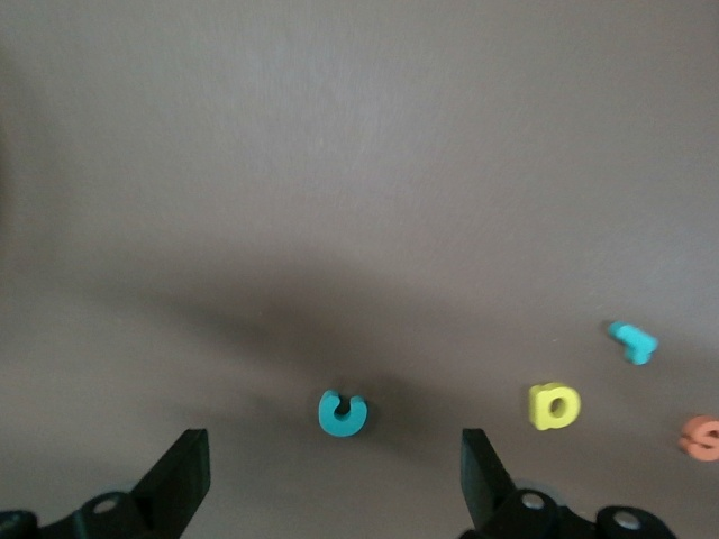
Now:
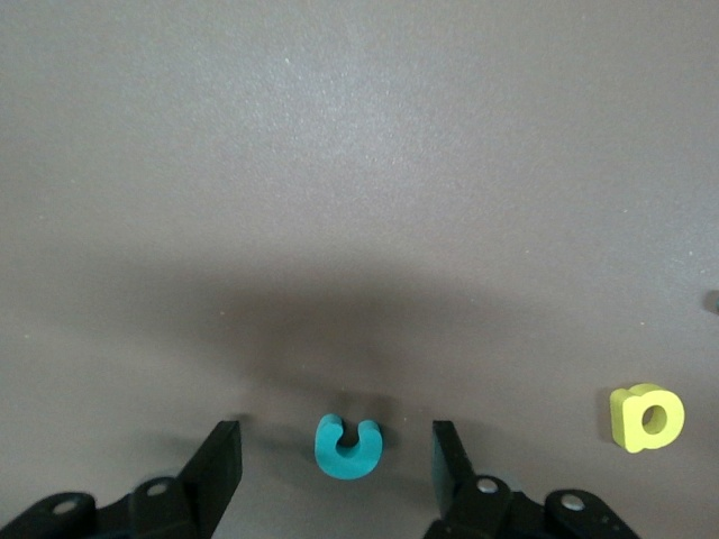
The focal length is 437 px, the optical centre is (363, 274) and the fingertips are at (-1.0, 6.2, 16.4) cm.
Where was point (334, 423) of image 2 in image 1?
[334, 396]
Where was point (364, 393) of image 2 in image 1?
[357, 375]
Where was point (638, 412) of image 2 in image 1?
[547, 402]
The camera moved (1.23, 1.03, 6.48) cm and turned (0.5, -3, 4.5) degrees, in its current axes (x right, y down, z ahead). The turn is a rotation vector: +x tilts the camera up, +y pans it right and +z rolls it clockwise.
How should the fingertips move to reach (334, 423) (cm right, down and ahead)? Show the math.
Match in image 1: (334, 396)
Lens distortion: small
With the camera's turn undone = (334, 396) rotated by (-0.5, 3, -4.5) degrees = (367, 401)
Parallax in x = 367 - 334 = 33 px
Pixels from centre = 367 - 363 = 4 px
Depth = (focal length * move right - pixels from centre * move ahead) / parallax = (437 * 1.23 - 4 * 6.48) / 33 = (537.51 - 25.92) / 33 = 511.59 / 33 = 15.5 cm
Right of the camera = (x - centre x) * depth / focal length = (334 - 363) * 15.5 / 437 = -1.0 cm
Down from the camera = (y - centre y) * depth / focal length = (423 - 274) * 15.5 / 437 = 5.3 cm
From the fingertips = (right, down, depth) - fingertips = (-1.0, 5.3, 15.5) - (-1.0, 6.2, 16.4) = (0.0, -0.9, -0.9) cm
Between the fingers? yes
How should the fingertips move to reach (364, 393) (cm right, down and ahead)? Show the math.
Match in image 1: (357, 375)
Lens distortion: small
With the camera's turn undone = (357, 375) rotated by (-0.5, 3, -4.5) degrees = (388, 378)
Parallax in x = 388 - 364 = 24 px
Pixels from centre = 388 - 363 = 25 px
Depth = (focal length * move right - pixels from centre * move ahead) / parallax = (437 * 1.23 - 25 * 6.48) / 24 = (537.51 - 162) / 24 = 375.51 / 24 = 15.6 cm
Right of the camera = (x - centre x) * depth / focal length = (364 - 363) * 15.6 / 437 = 0.0 cm
Down from the camera = (y - centre y) * depth / focal length = (393 - 274) * 15.6 / 437 = 4.2 cm
From the fingertips = (right, down, depth) - fingertips = (0.0, 4.2, 15.6) - (-1.0, 6.2, 16.4) = (1.0, -2.0, -0.8) cm
Between the fingers? no
